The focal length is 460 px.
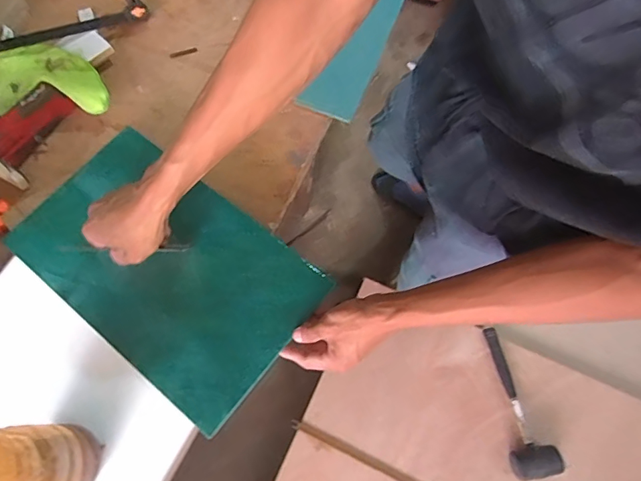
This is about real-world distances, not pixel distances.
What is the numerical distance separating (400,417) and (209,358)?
48.4 cm

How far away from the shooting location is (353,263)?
147.5 centimetres

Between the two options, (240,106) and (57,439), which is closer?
(240,106)

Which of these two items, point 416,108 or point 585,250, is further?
point 416,108

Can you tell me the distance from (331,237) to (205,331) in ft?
2.999

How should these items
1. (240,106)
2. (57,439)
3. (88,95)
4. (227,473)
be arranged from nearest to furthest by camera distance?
(240,106) → (57,439) → (88,95) → (227,473)

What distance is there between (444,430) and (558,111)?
708mm

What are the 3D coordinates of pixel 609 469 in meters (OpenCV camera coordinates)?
(0.532, 0.424, 0.905)

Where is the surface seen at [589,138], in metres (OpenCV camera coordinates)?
(0.176, -0.067, 0.321)

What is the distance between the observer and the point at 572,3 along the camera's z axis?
295 mm

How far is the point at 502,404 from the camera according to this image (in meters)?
0.918

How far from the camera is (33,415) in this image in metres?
0.535

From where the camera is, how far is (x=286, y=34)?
0.377 metres

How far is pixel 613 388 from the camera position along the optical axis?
0.952 metres

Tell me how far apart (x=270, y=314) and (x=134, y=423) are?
0.691 ft

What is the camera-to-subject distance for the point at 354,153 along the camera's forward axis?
1578 millimetres

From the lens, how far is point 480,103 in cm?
43.2

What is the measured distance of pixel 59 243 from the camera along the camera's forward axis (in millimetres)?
611

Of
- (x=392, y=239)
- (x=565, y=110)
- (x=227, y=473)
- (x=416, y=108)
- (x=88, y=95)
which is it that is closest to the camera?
(x=565, y=110)

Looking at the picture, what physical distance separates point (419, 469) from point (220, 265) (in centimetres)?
56.4

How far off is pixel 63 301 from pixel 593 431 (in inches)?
37.82

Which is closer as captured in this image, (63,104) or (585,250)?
(585,250)

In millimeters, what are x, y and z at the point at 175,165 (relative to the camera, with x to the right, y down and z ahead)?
(-137, -71, 426)
